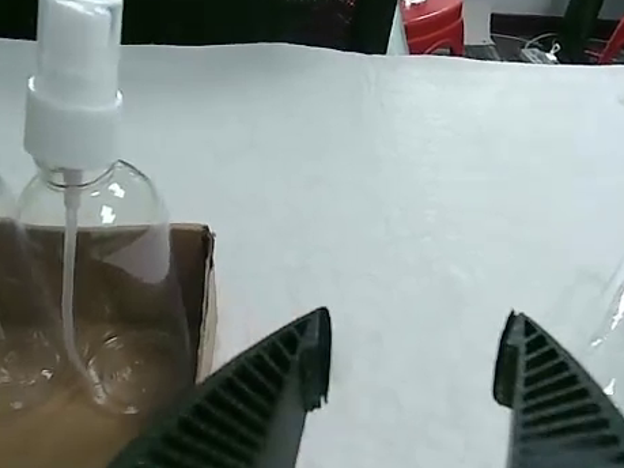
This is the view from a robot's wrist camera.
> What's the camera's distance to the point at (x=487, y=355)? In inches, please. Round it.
About 10 inches from the camera.
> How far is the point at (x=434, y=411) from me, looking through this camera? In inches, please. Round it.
The camera is 9 inches from the point at (x=434, y=411).
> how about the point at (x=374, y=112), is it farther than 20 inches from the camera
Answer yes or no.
no
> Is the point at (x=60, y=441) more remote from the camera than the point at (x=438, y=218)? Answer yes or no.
no
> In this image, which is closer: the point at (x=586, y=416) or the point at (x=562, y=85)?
the point at (x=586, y=416)
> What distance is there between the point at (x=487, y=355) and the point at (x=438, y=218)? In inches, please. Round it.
It comes to 4 inches.
